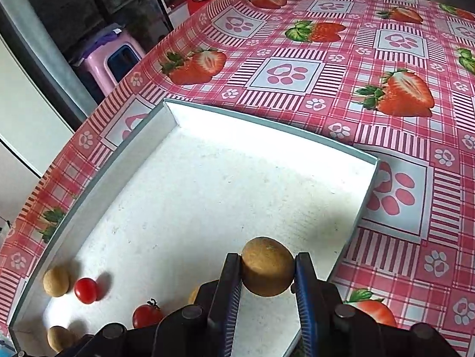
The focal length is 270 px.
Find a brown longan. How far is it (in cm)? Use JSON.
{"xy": [268, 265], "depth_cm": 11.0}
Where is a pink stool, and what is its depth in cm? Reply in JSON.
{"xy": [114, 60], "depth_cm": 103.1}
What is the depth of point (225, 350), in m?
0.068
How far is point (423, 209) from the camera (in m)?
0.167
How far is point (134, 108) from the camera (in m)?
0.269
